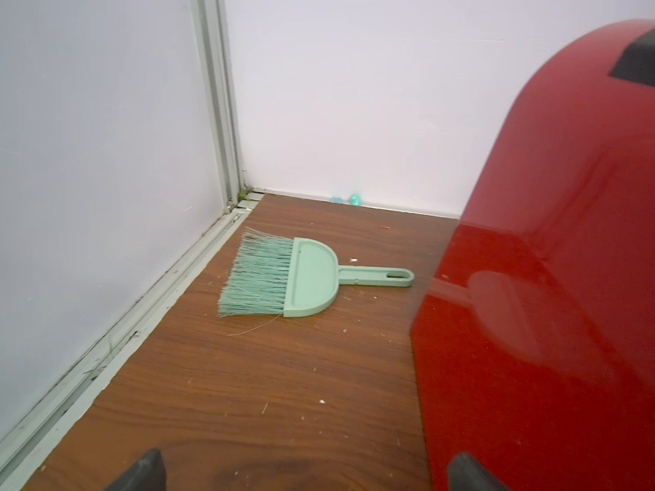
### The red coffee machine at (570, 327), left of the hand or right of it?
right

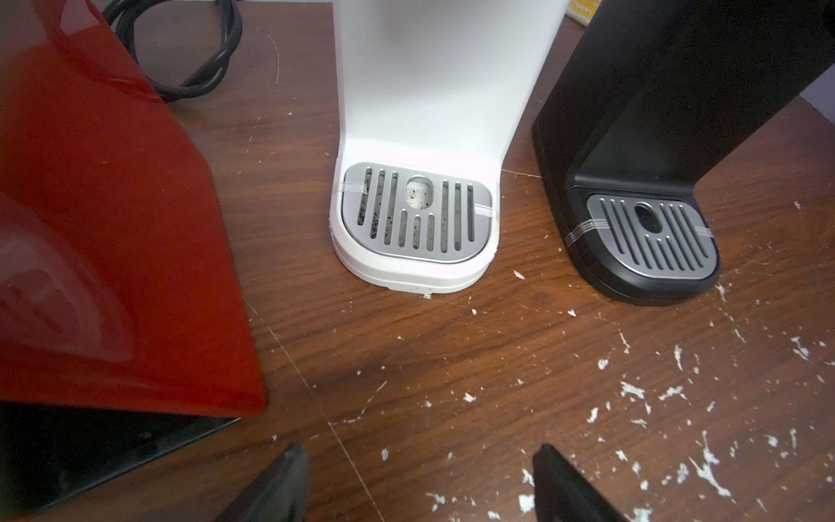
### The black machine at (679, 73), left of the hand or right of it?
right

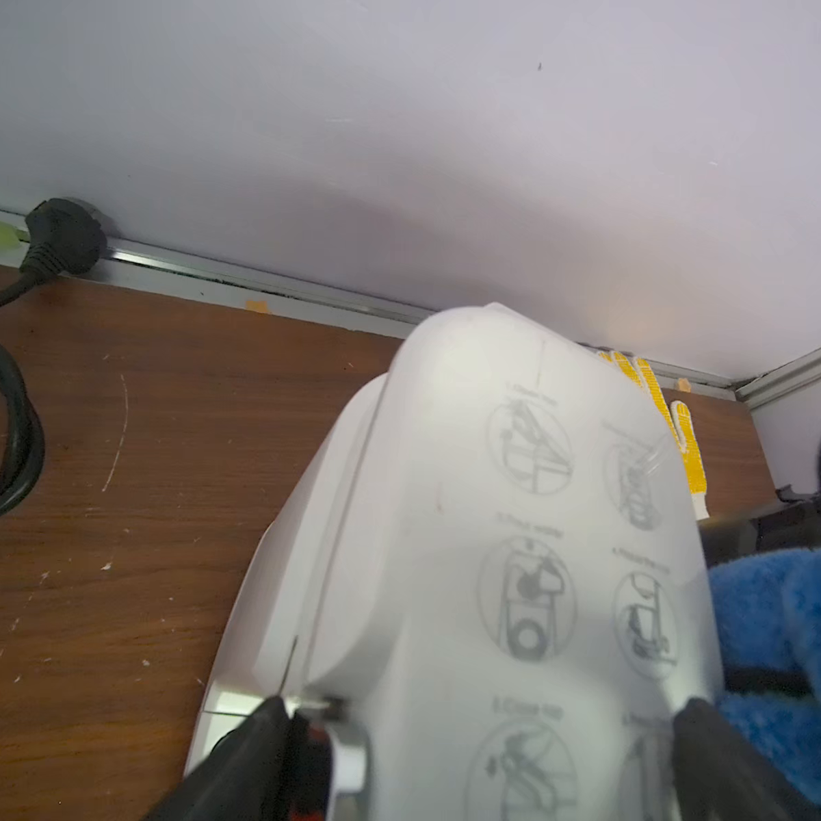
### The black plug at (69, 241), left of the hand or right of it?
left

